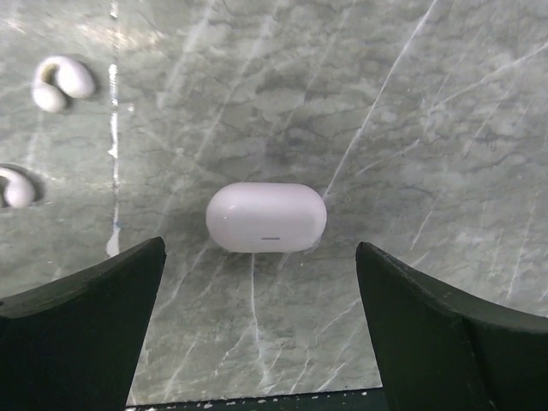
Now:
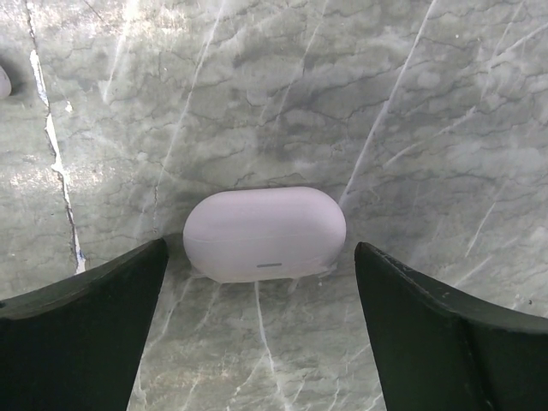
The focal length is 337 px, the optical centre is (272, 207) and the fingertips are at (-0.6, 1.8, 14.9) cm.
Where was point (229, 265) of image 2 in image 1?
[241, 236]
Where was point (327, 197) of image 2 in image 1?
[315, 193]
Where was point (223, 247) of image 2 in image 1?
[238, 222]
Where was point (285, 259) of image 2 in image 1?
[282, 235]
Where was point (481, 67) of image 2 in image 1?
[424, 112]
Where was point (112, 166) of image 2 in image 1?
[155, 156]
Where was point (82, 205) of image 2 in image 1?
[126, 183]
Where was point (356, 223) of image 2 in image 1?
[332, 217]
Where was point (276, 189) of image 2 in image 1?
[279, 184]
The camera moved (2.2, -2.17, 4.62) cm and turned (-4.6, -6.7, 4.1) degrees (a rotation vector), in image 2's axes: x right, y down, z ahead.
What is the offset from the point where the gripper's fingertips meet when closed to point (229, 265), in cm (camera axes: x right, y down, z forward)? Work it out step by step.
In image 1: (241, 236)
Lens distortion: small
With the camera's turn undone = (241, 236) rotated by (4.6, 6.7, -4.1) degrees = (282, 210)
Parallax in y = 210 - 265 = -55 px
Pixels from centre = 210 - 207 = 3 px
Depth = (focal length * move down - pixels from centre * move ahead) / parallax = (337 * (-2.17) - 3 * 4.62) / (-55) = (-731.29 - 13.86) / (-55) = -745.15 / (-55) = 13.5 cm
Right of the camera = (x - centre x) * depth / focal length = (229 - 272) * 13.5 / 337 = -1.7 cm
Down from the camera = (y - centre y) * depth / focal length = (265 - 207) * 13.5 / 337 = 2.3 cm
Offset = (right, down, depth) - fingertips = (-1.7, 2.3, 13.5) - (-0.6, 1.8, 14.9) = (-1.1, 0.5, -1.4) cm
Would the fingertips close on that exact spot? yes
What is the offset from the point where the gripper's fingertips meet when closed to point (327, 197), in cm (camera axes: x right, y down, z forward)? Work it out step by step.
In image 1: (315, 193)
Lens distortion: small
With the camera's turn undone = (315, 193) rotated by (4.6, 6.7, -4.1) degrees = (354, 161)
Parallax in y = 161 - 197 = -36 px
Pixels from centre = 161 - 207 = -46 px
Depth = (focal length * move down - pixels from centre * move ahead) / parallax = (337 * (-2.17) - (-46) * 4.62) / (-36) = (-731.29 - (-212.52)) / (-36) = -518.77 / (-36) = 14.4 cm
Right of the camera = (x - centre x) * depth / focal length = (327 - 272) * 14.4 / 337 = 2.4 cm
Down from the camera = (y - centre y) * depth / focal length = (197 - 207) * 14.4 / 337 = -0.4 cm
Offset = (right, down, depth) - fingertips = (2.4, -0.4, 14.4) - (-0.6, 1.8, 14.9) = (3.0, -2.2, -0.5) cm
Would the fingertips close on that exact spot? no
